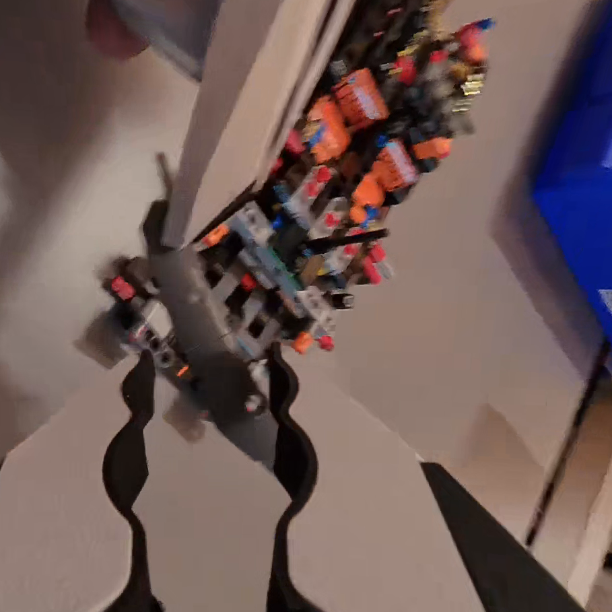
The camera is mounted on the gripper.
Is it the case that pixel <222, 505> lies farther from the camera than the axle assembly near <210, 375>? Yes
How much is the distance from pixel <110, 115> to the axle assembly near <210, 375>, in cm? 12.1 cm
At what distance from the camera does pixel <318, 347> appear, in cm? 28.6 cm
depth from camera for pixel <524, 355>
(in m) 0.439 m
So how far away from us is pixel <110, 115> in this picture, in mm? 209 mm
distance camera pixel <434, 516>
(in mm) 83 mm
